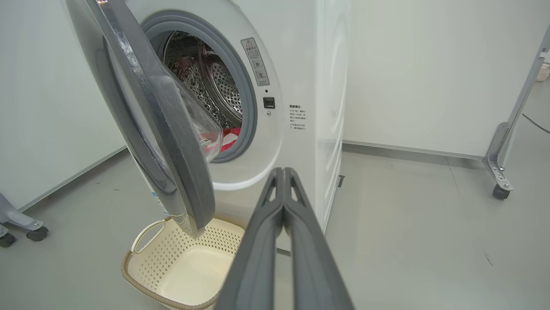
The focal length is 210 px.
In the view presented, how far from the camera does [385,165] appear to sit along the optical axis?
1.00m

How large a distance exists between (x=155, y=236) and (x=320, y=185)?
1.504ft

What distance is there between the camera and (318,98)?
0.35 meters

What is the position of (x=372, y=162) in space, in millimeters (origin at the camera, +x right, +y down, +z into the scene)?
(472, -35, 1027)

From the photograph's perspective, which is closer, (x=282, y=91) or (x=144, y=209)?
(x=282, y=91)

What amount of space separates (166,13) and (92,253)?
2.551 ft

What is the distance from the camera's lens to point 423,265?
1.932ft

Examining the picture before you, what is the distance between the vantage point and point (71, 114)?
972mm

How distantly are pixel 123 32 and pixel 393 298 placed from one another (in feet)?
2.32

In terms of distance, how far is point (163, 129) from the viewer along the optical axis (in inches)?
8.10

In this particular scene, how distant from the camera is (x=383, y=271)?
0.58 metres

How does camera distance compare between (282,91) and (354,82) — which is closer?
(282,91)

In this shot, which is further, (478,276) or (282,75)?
(478,276)

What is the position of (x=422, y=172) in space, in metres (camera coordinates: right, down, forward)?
(0.658, 0.015, 0.936)

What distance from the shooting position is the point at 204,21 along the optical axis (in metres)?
0.36

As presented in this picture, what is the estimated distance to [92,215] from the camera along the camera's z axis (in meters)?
0.86

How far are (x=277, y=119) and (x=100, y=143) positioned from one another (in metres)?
1.18
